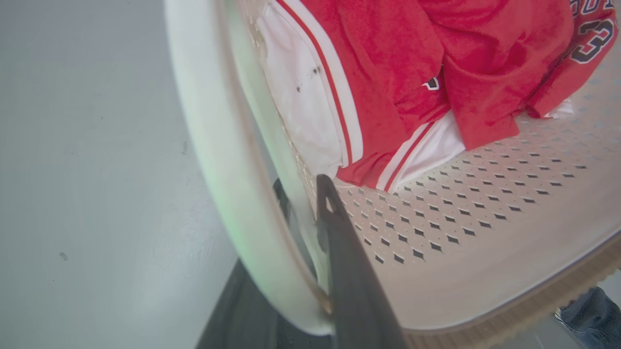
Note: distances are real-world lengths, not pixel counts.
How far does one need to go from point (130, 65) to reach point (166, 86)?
0.055 m

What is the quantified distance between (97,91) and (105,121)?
43 mm

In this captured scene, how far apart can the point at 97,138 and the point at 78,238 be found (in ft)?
0.546

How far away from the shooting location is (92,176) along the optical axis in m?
0.344

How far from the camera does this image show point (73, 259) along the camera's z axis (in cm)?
36.1

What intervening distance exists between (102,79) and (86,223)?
222 mm

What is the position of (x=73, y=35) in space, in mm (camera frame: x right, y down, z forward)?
(-327, -181, 307)

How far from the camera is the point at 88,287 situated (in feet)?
1.217

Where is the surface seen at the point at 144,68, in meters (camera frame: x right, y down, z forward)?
(-0.235, -0.140, 0.330)

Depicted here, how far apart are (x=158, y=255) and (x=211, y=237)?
0.294 feet

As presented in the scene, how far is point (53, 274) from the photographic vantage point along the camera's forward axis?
1.179 feet

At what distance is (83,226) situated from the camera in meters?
0.355

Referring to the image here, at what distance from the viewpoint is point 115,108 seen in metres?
0.333

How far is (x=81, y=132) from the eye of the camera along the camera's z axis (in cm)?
33.1

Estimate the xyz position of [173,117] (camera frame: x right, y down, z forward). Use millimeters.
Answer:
(-200, -73, 346)

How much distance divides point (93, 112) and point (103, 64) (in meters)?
0.069

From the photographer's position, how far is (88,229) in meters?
0.357

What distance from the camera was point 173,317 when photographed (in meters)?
0.398
